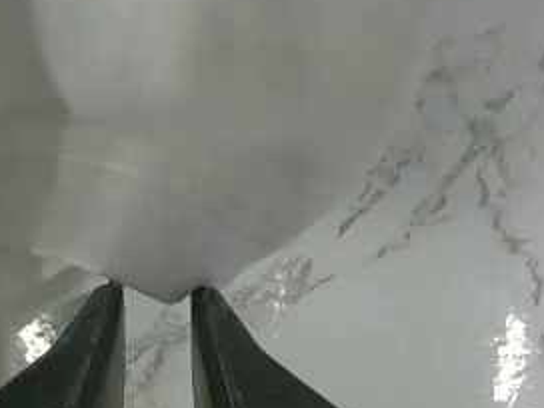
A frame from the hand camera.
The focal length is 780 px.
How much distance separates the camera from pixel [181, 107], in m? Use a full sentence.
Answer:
The estimated depth of pixel [181, 107] from the camera is 0.148 metres.
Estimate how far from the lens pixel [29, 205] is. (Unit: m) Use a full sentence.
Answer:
Along the camera's viewing axis, pixel [29, 205] is 0.158 metres out.
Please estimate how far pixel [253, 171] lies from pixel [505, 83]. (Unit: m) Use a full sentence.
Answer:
The 3D distance between pixel [253, 171] and pixel [505, 83] comes to 0.050 metres.
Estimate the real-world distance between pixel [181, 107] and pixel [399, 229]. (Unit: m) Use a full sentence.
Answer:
The real-world distance between pixel [181, 107] and pixel [399, 229] is approximately 0.056 metres.
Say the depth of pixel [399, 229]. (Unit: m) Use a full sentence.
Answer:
From the lens, pixel [399, 229] is about 0.173 metres away.
